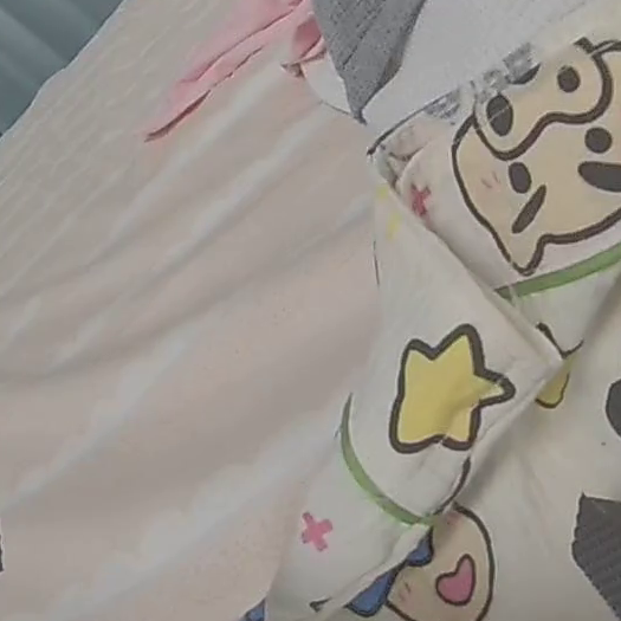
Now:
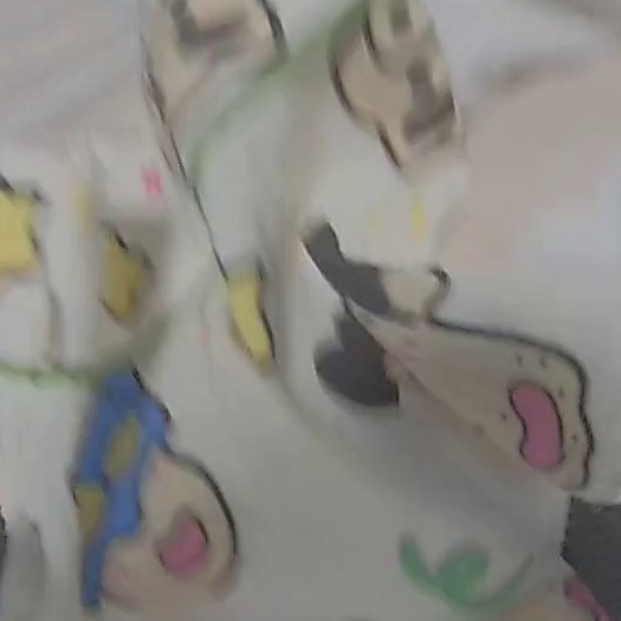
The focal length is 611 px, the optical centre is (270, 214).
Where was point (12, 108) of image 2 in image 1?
[302, 251]
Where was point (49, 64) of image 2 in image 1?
[328, 206]
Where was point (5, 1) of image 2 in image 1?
[260, 142]
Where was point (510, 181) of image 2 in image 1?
out of view
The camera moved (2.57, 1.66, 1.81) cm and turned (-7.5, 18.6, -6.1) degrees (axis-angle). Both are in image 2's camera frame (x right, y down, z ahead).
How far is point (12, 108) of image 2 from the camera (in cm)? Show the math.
Same point in image 1: (302, 251)
Lens distortion: too large to triangulate
Estimated depth ~ 18.4 cm
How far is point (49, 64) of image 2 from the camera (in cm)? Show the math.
Same point in image 1: (328, 206)
Lens distortion: too large to triangulate
Estimated depth ~ 19.2 cm
